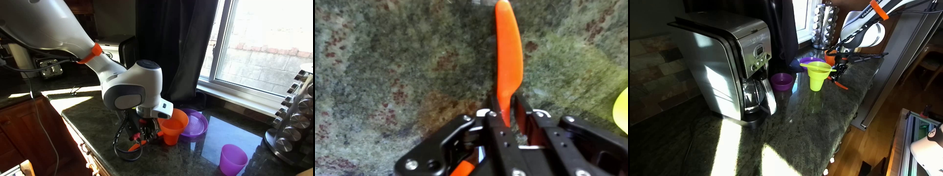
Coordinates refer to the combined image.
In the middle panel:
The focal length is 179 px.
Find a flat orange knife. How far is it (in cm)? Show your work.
Location: (509, 58)
Opposite edges: (497, 63), (523, 63)
Size in the image = 523 - 497 = 26 px
Actual size ≈ 2.2 cm
Distance = focal length * actual size / size in the image = 179 * 2.2 / 26 = 15.1 cm
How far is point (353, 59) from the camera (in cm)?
14.5
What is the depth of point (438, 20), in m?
0.142
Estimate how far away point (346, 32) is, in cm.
13.8
